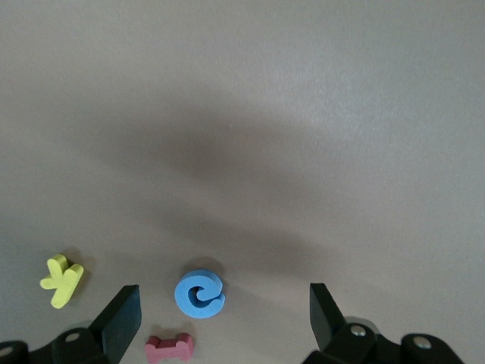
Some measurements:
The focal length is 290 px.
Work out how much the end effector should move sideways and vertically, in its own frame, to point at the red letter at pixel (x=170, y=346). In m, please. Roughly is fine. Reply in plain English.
The in-plane displacement from the gripper axis to the red letter at pixel (x=170, y=346) amounts to 0.04 meters left and 0.06 meters down.

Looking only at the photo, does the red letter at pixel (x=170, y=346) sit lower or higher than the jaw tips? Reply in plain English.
In the photo, the red letter at pixel (x=170, y=346) appears lower than the jaw tips.

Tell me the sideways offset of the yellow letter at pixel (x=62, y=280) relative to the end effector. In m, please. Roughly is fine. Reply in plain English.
The sideways correction needed to align the end effector with the yellow letter at pixel (x=62, y=280) is 0.11 meters left.

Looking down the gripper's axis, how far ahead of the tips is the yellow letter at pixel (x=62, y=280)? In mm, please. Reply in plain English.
The remaining forward travel before the fingers are even with the yellow letter at pixel (x=62, y=280) is 29 millimeters.

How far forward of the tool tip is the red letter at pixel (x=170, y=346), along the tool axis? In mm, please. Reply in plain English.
The forward distance from the fingertips along the gripper's axis to the red letter at pixel (x=170, y=346) is 29 millimeters.

